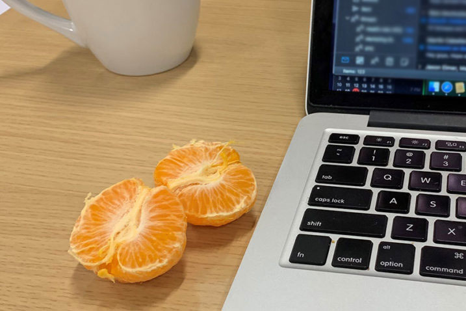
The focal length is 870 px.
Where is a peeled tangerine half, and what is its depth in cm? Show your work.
Pixel: (130, 232)
Opposite edges: (69, 247), (186, 219)
Size in pixels = √((186 − 69)² + (247 − 219)²) = 120 px
Actual size ≈ 5.2 cm
Depth = focal length × actual size / size in pixels = 870 × 5.2 / 120 = 37.7 cm
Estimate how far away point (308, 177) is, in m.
0.41
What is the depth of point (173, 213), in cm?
37.8
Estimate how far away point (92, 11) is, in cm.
49.9
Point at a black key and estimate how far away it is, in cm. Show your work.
Pixel: (344, 223)
Opposite edges: (302, 220), (386, 226)
Size in pixels = √((386 − 302)² + (226 − 220)²) = 84 px
Actual size ≈ 3.7 cm
Depth = focal length × actual size / size in pixels = 870 × 3.7 / 84 = 38.3 cm
